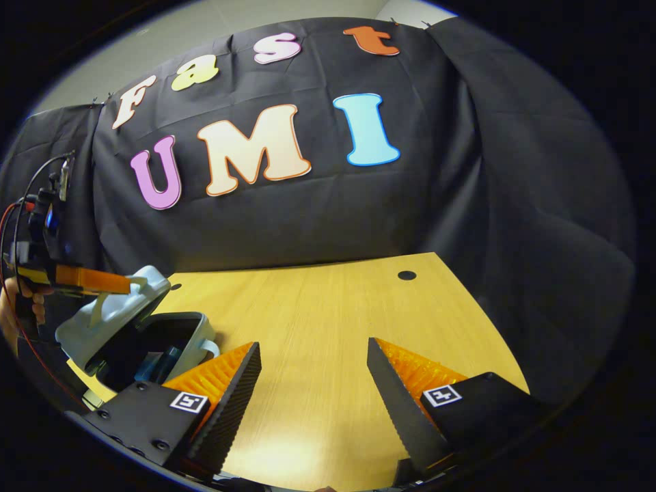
Between the bluish skin care product at (164, 361) and the desk at (318, 307), which is at greater depth? The desk.
what's the real distance the desk at (318, 307) to the spot at (490, 285)
Measure in inches. Round it. Around 31 inches.
Find the distance between the spot at (218, 277) and the camera. Measure in inches. Round it. Around 31 inches.
Out of the spot at (416, 128) and the spot at (347, 320), which one is the farther away? The spot at (416, 128).
is the camera less than 50 inches away from the spot at (200, 156)
Reply YES or NO. YES.
If I'm looking through this camera, how far away is the spot at (490, 285), in inches? Round it. Around 30 inches.
